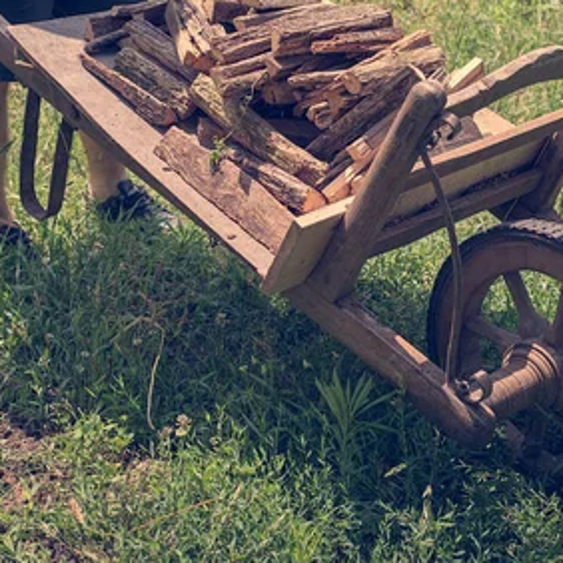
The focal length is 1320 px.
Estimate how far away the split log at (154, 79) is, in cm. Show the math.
Edges: (117, 51), (193, 112)
Physical span ≈ 26.5 cm
Span in the image = √((193 - 117)² + (112 - 51)²) = 97 px
Depth = focal length × physical span / span in the image = 1320 × 26.5 / 97 = 360.6 cm
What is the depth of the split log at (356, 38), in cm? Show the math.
Edges: (309, 49), (403, 36)
Physical span ≈ 24.1 cm
Span in the image = √((403 - 309)² + (49 - 36)²) = 95 px
Depth = focal length × physical span / span in the image = 1320 × 24.1 / 95 = 334.9 cm
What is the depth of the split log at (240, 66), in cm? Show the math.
Edges: (210, 74), (270, 56)
Physical span ≈ 15.9 cm
Span in the image = √((270 - 210)² + (74 - 56)²) = 63 px
Depth = focal length × physical span / span in the image = 1320 × 15.9 / 63 = 333.1 cm
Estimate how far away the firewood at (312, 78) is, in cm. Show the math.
Edges: (286, 80), (345, 72)
Physical span ≈ 14.9 cm
Span in the image = √((345 - 286)² + (80 - 72)²) = 60 px
Depth = focal length × physical span / span in the image = 1320 × 14.9 / 60 = 327.8 cm
